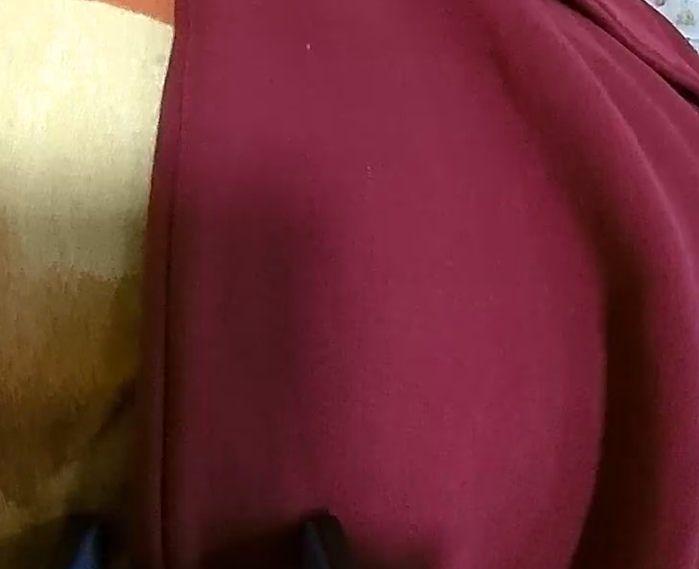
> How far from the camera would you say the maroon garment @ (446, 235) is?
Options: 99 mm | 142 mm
142 mm
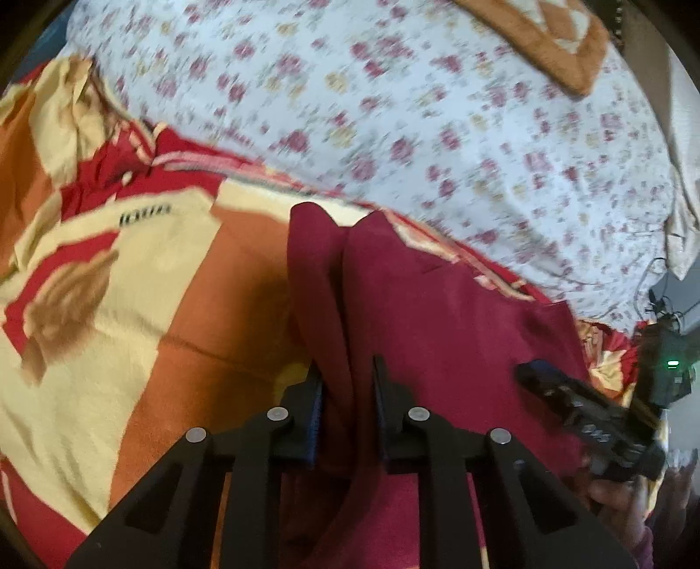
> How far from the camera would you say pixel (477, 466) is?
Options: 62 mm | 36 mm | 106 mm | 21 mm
62 mm
